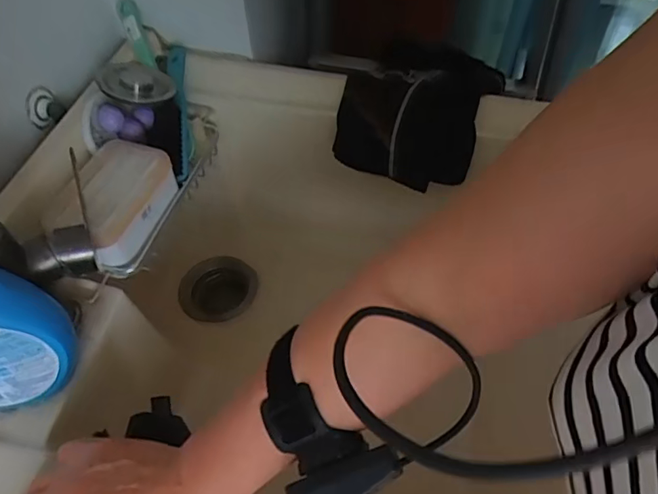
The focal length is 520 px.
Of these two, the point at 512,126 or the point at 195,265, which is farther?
the point at 195,265

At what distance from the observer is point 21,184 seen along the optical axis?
1.731ft

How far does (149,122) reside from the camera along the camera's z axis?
0.603m

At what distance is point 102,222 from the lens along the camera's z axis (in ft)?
1.617

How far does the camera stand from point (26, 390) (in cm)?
42.0

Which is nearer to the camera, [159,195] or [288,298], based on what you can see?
[159,195]

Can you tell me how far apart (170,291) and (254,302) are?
138mm

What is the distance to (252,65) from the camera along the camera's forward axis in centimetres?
66.7

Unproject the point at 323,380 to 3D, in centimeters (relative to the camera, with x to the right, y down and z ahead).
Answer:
(-0.3, 7.8, 30.0)

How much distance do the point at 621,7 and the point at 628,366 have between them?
7.639 feet

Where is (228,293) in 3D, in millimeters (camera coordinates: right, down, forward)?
(-149, 69, 773)

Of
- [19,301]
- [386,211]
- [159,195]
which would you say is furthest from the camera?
[386,211]

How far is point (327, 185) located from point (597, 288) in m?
0.503

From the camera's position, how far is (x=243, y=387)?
2.257ft

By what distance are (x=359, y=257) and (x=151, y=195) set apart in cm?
29.7

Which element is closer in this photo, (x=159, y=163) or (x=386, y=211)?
(x=159, y=163)

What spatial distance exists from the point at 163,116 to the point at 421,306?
45.6 cm

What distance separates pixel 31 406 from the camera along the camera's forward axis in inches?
17.30

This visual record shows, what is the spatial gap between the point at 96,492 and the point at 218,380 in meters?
0.343

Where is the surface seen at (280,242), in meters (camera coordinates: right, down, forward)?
(-0.070, -0.007, 0.748)

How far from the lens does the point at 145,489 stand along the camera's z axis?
338 mm

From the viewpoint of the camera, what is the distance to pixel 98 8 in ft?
2.149

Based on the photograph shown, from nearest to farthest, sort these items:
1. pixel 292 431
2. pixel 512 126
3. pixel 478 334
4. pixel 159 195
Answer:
1. pixel 478 334
2. pixel 292 431
3. pixel 159 195
4. pixel 512 126
